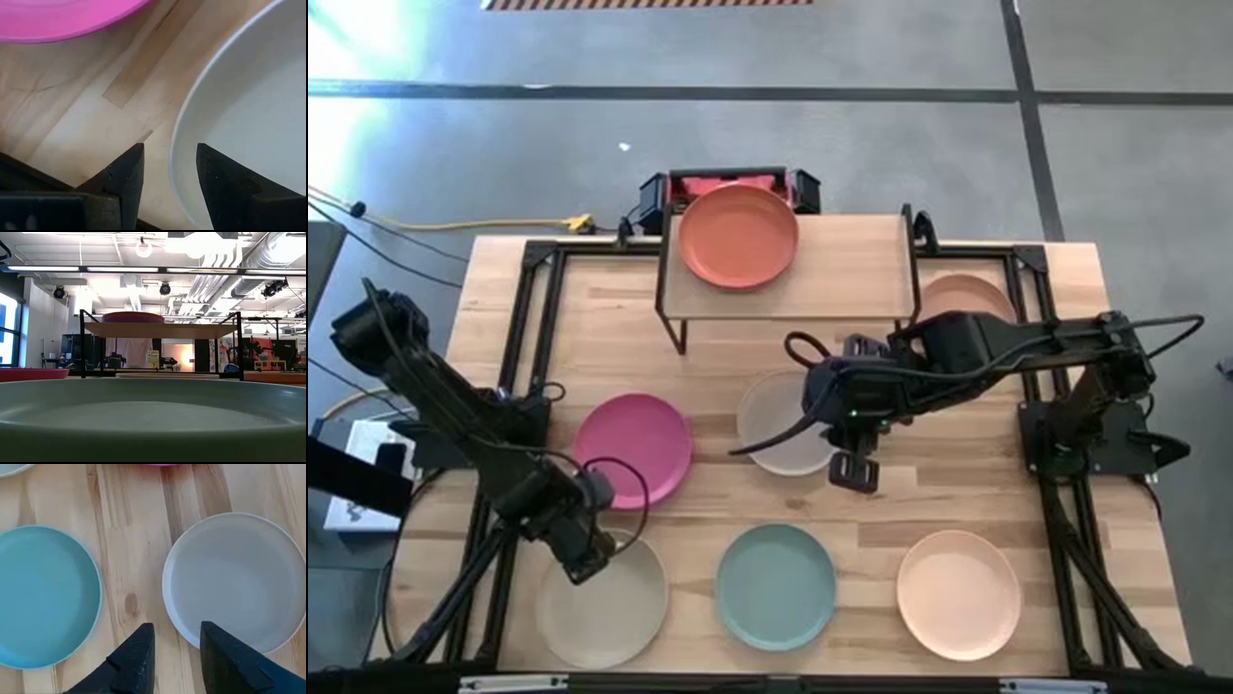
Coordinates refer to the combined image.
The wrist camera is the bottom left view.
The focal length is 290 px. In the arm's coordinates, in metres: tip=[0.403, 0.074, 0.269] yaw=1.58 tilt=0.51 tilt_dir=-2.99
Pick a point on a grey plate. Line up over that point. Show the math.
Grey plate: pixel (237, 583)
Spot straight below the gripper: (176, 630)
Offset right in the picture ≈ 0.082 m
Offset up in the picture ≈ 0.061 m
Picture right, in the arm's axes = (cos(yaw), sin(yaw)) = (cos(1.58), sin(1.58)) = (-0.009, 1.000)
Picture up, in the arm's axes = (-sin(yaw), cos(yaw)) = (-1.000, -0.009)
Move = offset right × picture right + offset up × picture up = 0.082 × (-0.009, 1.000) + 0.061 × (-1.000, -0.009) = (-0.062, 0.081) m
Target = tip + move = (0.403, 0.074) + (-0.062, 0.081) = (0.341, 0.155) m
Distance to move = √((-0.062)² + 0.081²) = 0.102 m
Already lined up (within 0.02 m)? 0.102 ≥ 0.02, so no
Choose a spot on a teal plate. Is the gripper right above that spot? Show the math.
Teal plate: pixel (31, 595)
Spot straight below the gripper: (176, 630)
Offset right in the picture ≈ -0.196 m
Offset up in the picture ≈ 0.045 m
Picture right, in the arm's axes = (cos(yaw), sin(yaw)) = (cos(1.58), sin(1.58)) = (-0.009, 1.000)
Picture up, in the arm's axes = (-sin(yaw), cos(yaw)) = (-1.000, -0.009)
Move = offset right × picture right + offset up × picture up = -0.196 × (-0.009, 1.000) + 0.045 × (-1.000, -0.009) = (-0.043, -0.196) m
Target = tip + move = (0.403, 0.074) + (-0.043, -0.196) = (0.360, -0.122) m
Distance to move = √((-0.043)² + (-0.196)²) = 0.201 m
Lined up (within 0.02 m)? 0.201 ≥ 0.02, so no
